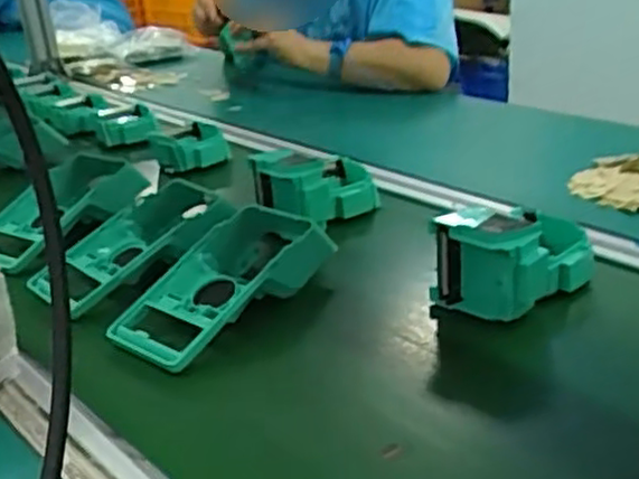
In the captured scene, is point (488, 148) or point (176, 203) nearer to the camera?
point (176, 203)

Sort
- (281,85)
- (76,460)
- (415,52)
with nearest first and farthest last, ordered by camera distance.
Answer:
(76,460)
(415,52)
(281,85)

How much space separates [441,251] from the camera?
583 millimetres

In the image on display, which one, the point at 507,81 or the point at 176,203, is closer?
the point at 176,203

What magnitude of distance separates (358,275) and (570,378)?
21.1 cm

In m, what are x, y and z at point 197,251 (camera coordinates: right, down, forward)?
(-0.099, 0.010, 0.637)

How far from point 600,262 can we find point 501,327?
0.117m

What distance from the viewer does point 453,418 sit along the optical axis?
1.642 ft

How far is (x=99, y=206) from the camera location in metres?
0.786

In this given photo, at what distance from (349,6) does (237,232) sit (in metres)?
0.639

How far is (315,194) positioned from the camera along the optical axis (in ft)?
2.348

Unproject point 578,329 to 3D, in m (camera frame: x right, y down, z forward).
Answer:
(0.185, 0.065, 0.567)

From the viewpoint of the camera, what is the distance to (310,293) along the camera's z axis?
0.647 meters

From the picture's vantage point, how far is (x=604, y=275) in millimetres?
622

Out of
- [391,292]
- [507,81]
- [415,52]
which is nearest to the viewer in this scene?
[391,292]

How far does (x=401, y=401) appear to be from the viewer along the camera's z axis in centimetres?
51.7

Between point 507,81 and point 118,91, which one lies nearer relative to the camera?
point 118,91

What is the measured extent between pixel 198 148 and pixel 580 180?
0.434 m

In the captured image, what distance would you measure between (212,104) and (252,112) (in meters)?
0.107

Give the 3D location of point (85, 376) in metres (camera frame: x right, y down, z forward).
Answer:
(-0.171, 0.100, 0.572)

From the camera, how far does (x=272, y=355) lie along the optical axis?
0.572m

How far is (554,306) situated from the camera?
59.4 centimetres

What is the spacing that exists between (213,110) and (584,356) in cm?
78.8
